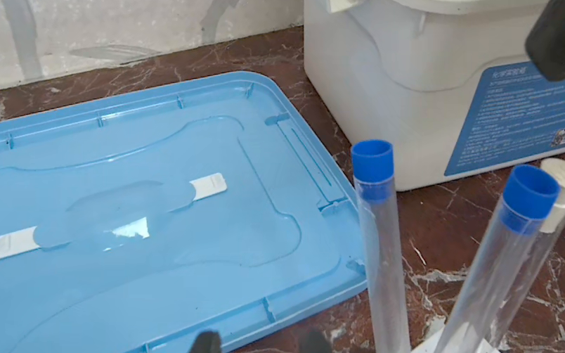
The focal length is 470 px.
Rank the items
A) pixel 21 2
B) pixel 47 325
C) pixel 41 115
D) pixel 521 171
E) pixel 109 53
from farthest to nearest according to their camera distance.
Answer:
pixel 109 53, pixel 21 2, pixel 41 115, pixel 47 325, pixel 521 171

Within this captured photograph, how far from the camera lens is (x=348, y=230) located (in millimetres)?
359

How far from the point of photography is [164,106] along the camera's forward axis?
0.447m

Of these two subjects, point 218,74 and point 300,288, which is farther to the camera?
point 218,74

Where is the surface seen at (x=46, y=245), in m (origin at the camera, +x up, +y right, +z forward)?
(-0.042, -0.165, 0.335)

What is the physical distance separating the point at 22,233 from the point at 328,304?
217mm

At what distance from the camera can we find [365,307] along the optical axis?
0.327 metres

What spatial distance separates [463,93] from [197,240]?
0.678ft

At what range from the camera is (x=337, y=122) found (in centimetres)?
44.1

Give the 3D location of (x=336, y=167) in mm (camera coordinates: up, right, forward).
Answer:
(10, 42, 386)

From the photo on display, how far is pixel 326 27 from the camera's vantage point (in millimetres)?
405

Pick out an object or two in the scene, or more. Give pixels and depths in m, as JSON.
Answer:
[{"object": "white cap", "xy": [563, 181], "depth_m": 0.172}]

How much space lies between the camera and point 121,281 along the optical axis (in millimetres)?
321

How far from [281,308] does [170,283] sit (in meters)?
0.074

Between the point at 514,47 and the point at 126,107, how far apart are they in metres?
0.328

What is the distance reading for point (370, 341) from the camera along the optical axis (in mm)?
311

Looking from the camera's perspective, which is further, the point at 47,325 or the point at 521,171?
the point at 47,325

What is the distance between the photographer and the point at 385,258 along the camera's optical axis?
197mm
